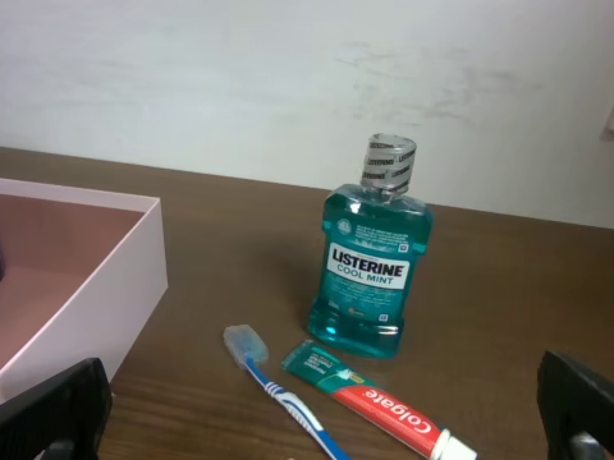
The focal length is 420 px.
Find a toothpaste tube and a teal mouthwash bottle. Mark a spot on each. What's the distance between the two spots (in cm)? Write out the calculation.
Toothpaste tube: pixel (418, 432), depth ≈ 25.9 cm
Teal mouthwash bottle: pixel (376, 219), depth ≈ 27.7 cm
Difference across the image ≈ 13.7 cm
Depth difference = 27.7 - 25.9 = 1.8 cm
Total distance = sqrt(difference across the image^2 + depth difference^2) = sqrt(13.7^2 + 1.8^2) = 13.8 cm
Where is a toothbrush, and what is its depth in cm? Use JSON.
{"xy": [242, 340], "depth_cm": 31.9}
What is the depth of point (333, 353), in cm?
33.7
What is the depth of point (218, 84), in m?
0.578
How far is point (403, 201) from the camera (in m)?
0.284
